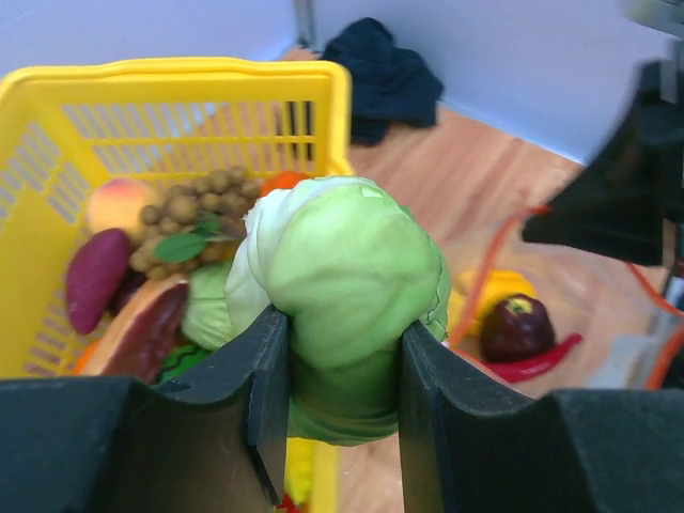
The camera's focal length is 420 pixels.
Find which of the round green cabbage near column 338, row 255 and the red chili near column 530, row 368 lies farther from the camera.
A) the round green cabbage
B) the red chili
B
Actual length of the purple sweet potato near column 98, row 267, please.
A) 5 centimeters
B) 20 centimeters
C) 10 centimeters
C
